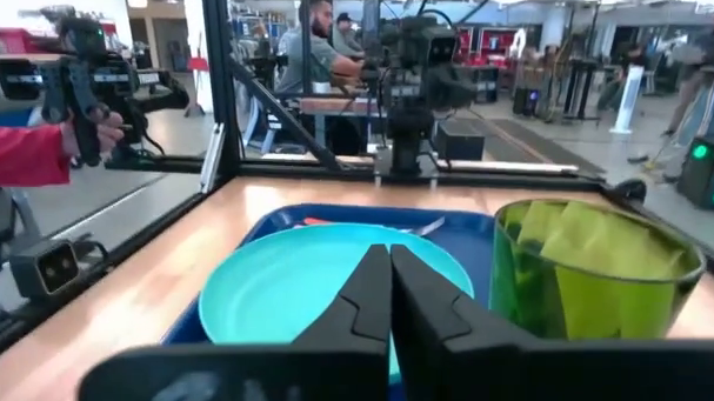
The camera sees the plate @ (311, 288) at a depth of 39.0 cm.
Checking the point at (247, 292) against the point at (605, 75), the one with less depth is the point at (247, 292).
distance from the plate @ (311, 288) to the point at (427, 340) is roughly 32.7 cm
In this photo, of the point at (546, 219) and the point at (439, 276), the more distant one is the point at (546, 219).
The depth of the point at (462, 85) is 53.2 cm.
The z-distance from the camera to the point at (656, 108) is 487.1 cm.
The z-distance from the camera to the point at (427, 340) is 7.5 cm.
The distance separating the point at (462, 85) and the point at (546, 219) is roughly 35.4 cm.
